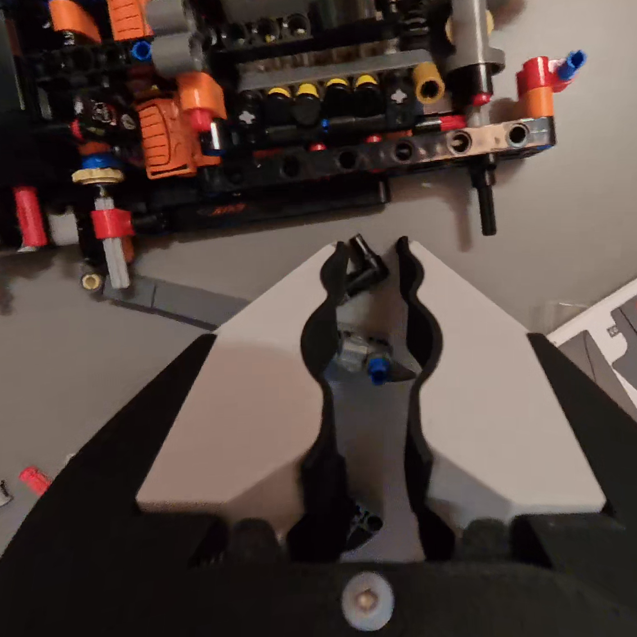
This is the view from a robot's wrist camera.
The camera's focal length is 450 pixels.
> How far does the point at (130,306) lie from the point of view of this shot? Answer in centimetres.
Close to 17 cm.
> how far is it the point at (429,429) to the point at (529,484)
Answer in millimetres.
It's about 17 mm.
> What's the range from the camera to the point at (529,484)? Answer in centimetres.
Close to 6 cm.
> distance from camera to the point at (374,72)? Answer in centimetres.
Estimated at 12 cm.
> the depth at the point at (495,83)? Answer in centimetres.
14 cm.
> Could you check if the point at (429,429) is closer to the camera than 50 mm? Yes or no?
no
